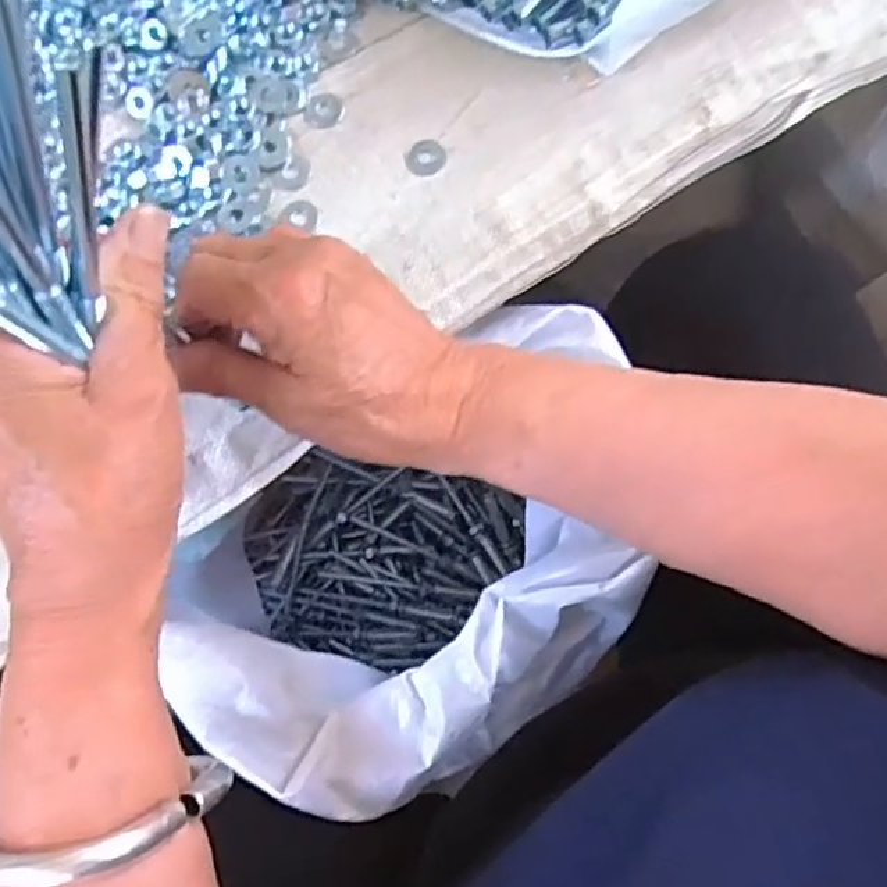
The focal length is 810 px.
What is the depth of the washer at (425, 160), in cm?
40.2
